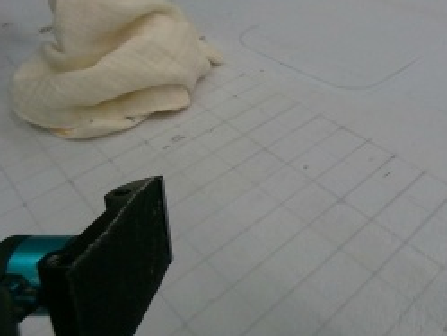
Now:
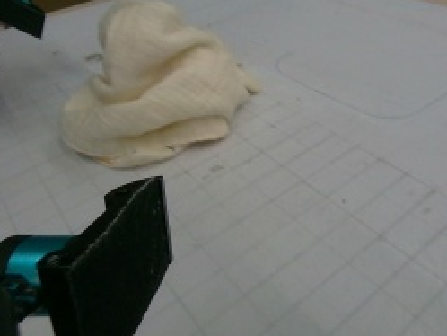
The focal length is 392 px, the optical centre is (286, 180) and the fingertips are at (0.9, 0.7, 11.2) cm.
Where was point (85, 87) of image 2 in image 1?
[36, 55]
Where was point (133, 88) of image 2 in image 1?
[88, 55]
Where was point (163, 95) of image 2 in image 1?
[119, 62]
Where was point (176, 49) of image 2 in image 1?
[133, 15]
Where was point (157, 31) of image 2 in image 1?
out of view
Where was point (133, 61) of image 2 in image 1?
[87, 27]
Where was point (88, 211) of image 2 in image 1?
[42, 182]
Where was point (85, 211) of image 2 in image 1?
[38, 182]
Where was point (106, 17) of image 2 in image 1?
out of view
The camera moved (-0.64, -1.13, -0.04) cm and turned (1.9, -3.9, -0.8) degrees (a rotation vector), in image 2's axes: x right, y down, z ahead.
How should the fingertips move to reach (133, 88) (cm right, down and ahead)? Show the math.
Match in image 1: (88, 55)
Lens distortion: small
With the camera's turn undone = (88, 55) rotated by (-1.9, 3.9, 0.8) degrees = (124, 70)
Shift in y = 70 − 88 = -18 px
Pixels from centre = 70 − 180 = -110 px
Depth = (focal length × move down − pixels from centre × move ahead) ÷ shift = (392 × (-1.13) − (-110) × (-0.04)) ÷ (-18) = (-442.96 − 4.4) ÷ (-18) = -447.36 ÷ (-18) = 24.9 cm
Right of the camera = (x − centre x) × depth ÷ focal length = (133 − 286) × 24.9 ÷ 392 = -9.7 cm
Down from the camera = (y − centre y) × depth ÷ focal length = (88 − 180) × 24.9 ÷ 392 = -5.8 cm
Offset = (right, down, depth) − fingertips = (-9.7, -5.8, 24.9) − (0.9, 0.7, 11.2) = (-10.6, -6.5, 13.7) cm
Between the fingers? no
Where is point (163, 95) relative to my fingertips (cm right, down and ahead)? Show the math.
Match in image 1: (119, 62)
Lens distortion: small
With the camera's turn undone = (119, 62) rotated by (-1.9, 3.9, 0.8) degrees = (153, 77)
Shift in y = 77 − 95 = -18 px
Pixels from centre = 77 − 180 = -103 px
Depth = (focal length × move down − pixels from centre × move ahead) ÷ shift = (392 × (-1.13) − (-103) × (-0.04)) ÷ (-18) = (-442.96 − 4.12) ÷ (-18) = -447.08 ÷ (-18) = 24.8 cm
Right of the camera = (x − centre x) × depth ÷ focal length = (163 − 286) × 24.8 ÷ 392 = -7.8 cm
Down from the camera = (y − centre y) × depth ÷ focal length = (95 − 180) × 24.8 ÷ 392 = -5.4 cm
Offset = (right, down, depth) − fingertips = (-7.8, -5.4, 24.8) − (0.9, 0.7, 11.2) = (-8.7, -6.1, 13.6) cm
Between the fingers? no
